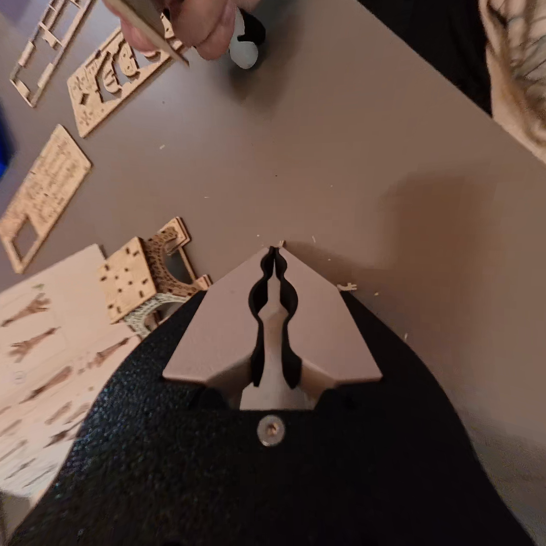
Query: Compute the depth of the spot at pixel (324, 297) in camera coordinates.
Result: 9.4 cm
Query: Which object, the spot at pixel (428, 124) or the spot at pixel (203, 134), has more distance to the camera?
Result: the spot at pixel (203, 134)
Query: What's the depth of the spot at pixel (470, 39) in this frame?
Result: 17.3 cm
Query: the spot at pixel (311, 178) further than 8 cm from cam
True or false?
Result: true
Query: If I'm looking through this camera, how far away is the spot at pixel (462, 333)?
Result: 12.3 cm
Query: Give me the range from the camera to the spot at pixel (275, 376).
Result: 15.8 cm
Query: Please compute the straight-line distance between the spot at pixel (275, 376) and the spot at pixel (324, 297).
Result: 9.0 cm
